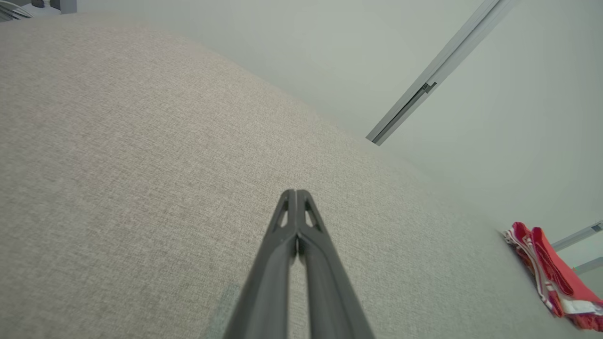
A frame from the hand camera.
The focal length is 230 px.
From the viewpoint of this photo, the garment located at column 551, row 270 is 38.5 centimetres away.
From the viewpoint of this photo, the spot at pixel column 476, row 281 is 28.9 centimetres away.
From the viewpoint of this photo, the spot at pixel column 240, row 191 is 20.5 centimetres away.
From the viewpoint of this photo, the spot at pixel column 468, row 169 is 80.0 centimetres away.
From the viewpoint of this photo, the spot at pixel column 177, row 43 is 36.3 centimetres away.
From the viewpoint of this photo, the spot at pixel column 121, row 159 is 17.3 centimetres away.
